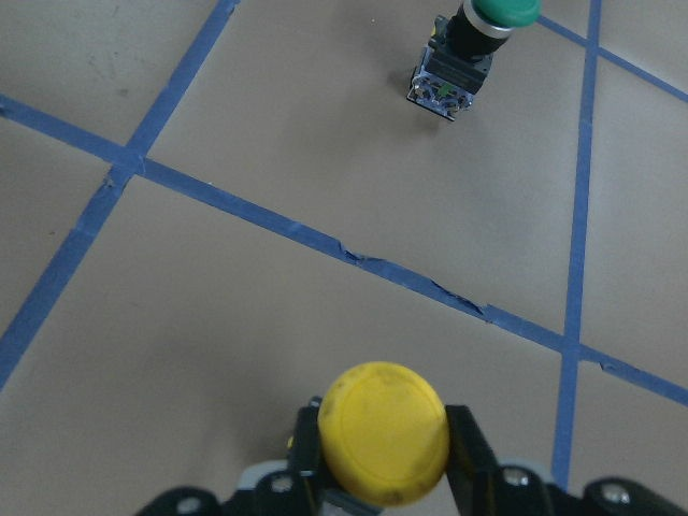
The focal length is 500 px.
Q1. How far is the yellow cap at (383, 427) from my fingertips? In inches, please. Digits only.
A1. 0.7

